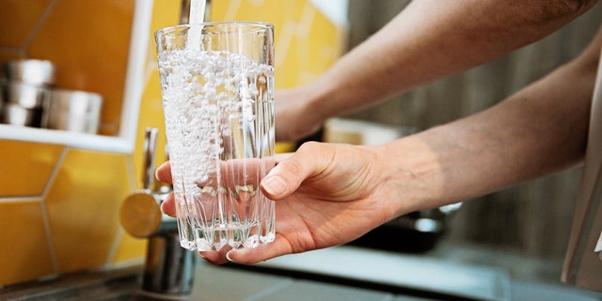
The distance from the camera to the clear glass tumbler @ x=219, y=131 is 24.2 inches.
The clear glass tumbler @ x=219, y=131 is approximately 2.7 inches in width.
